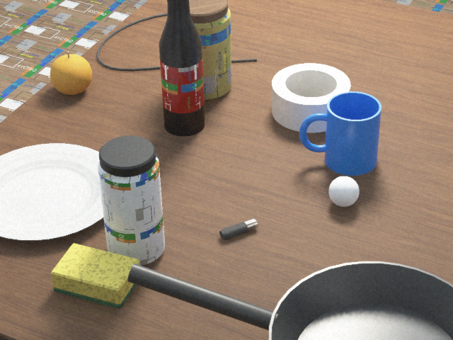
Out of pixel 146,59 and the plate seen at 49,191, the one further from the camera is pixel 146,59.
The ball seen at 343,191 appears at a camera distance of 4.3 feet.
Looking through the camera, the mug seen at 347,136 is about 4.5 feet away.
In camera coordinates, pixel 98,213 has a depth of 4.3 feet.
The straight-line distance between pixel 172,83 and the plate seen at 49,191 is 0.7 feet.
